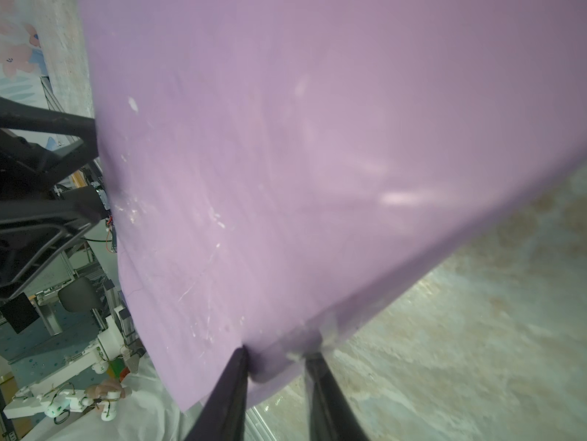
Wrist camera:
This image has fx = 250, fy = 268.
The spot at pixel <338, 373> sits 18.4 cm from the camera.
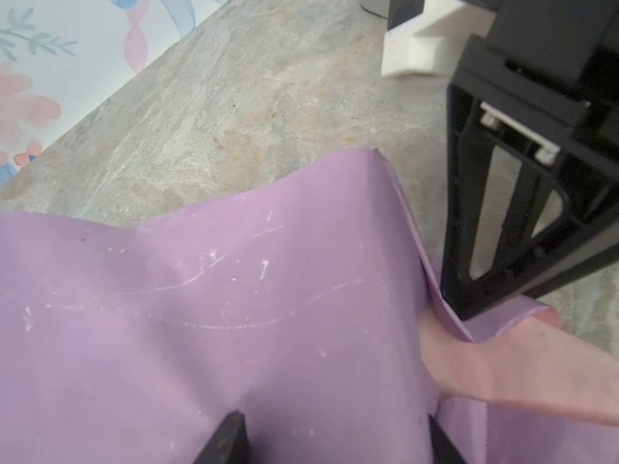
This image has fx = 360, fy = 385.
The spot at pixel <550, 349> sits 13.3 cm from the camera.
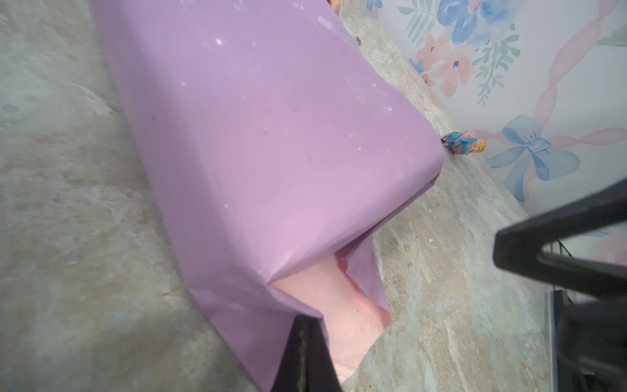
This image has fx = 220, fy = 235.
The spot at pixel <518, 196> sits 50.7 cm from the camera.
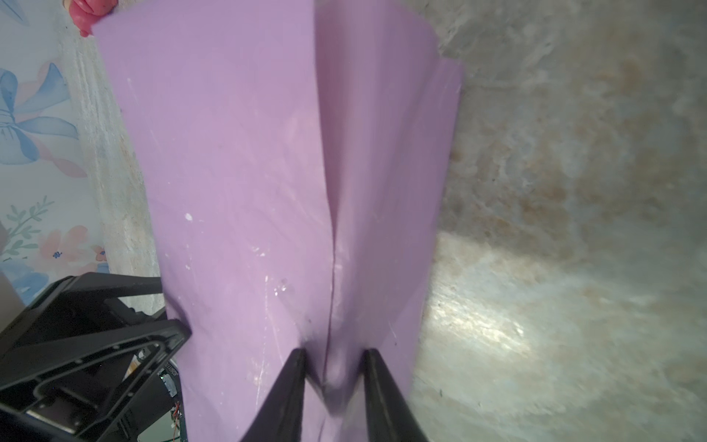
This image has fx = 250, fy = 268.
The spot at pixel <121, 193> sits 37.4 cm from the camera.
